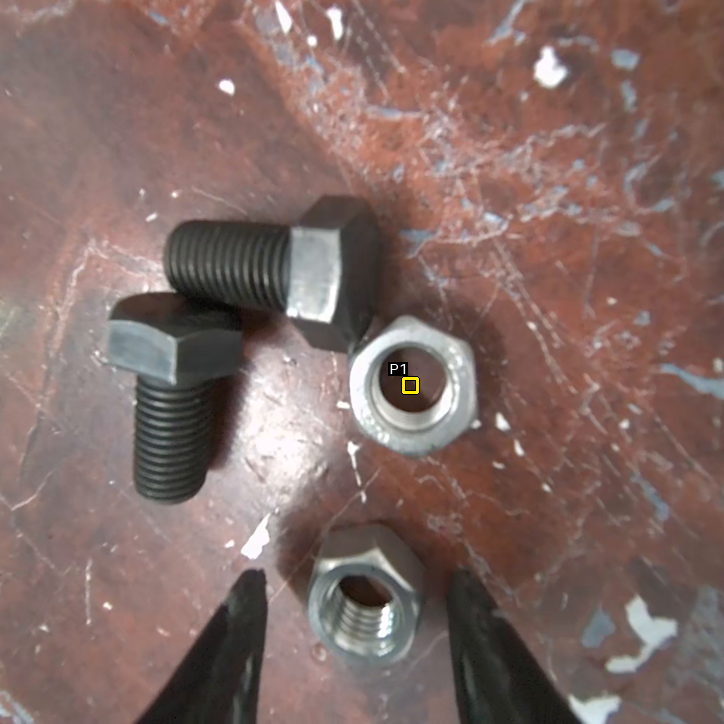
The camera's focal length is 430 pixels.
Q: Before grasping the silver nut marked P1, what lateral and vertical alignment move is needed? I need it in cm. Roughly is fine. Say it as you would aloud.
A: Right by one centimetre, up by four centimetres
